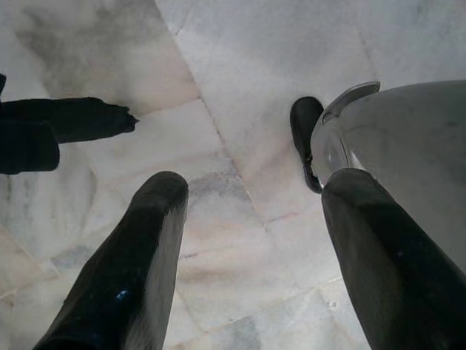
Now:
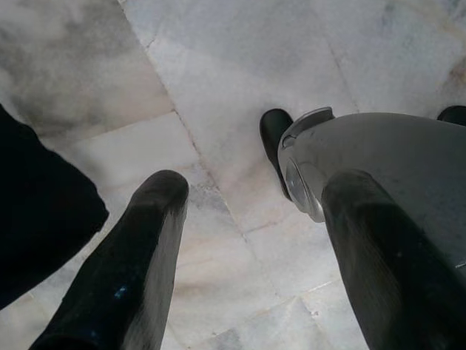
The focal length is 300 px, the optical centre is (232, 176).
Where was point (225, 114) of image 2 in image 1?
[250, 103]
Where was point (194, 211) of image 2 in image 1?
[217, 198]
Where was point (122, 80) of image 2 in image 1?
[150, 67]
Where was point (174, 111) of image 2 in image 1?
[200, 98]
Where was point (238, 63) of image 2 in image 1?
[266, 51]
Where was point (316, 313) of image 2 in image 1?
[334, 304]
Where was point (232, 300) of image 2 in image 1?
[250, 287]
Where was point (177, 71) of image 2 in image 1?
[204, 58]
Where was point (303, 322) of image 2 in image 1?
[320, 314]
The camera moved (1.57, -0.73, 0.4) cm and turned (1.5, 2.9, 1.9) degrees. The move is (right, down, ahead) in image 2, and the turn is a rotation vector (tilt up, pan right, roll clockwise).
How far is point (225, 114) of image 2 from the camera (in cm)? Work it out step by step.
In image 1: (250, 103)
Lens distortion: small
With the camera's turn undone = (250, 103) rotated by (-1.5, -2.9, -1.9) degrees = (232, 111)
Parallax in x = 232 - 225 = 7 px, too small to triangulate
Depth ~ 57.7 cm
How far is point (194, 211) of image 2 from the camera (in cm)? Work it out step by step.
In image 1: (217, 198)
Lens distortion: small
With the camera's turn undone = (217, 198) rotated by (-1.5, -2.9, -1.9) degrees = (203, 207)
Parallax in x = 203 - 194 = 9 px, too small to triangulate
Depth ~ 62.7 cm
